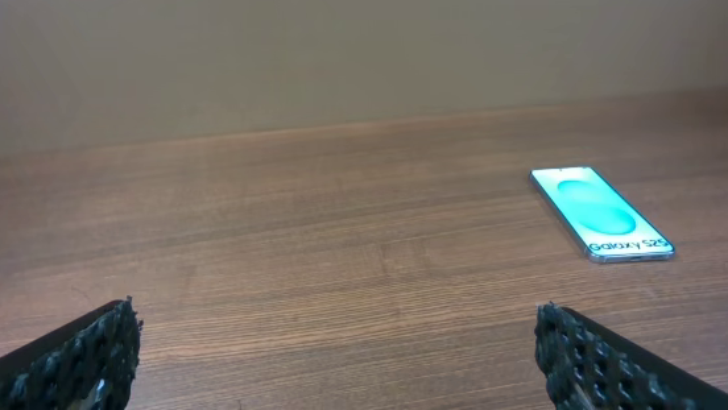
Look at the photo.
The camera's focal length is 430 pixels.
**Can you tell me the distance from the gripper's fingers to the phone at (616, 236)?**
approx 35.8 cm

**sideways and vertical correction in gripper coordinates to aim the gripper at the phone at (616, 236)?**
right: 23.3 cm / down: 13.7 cm

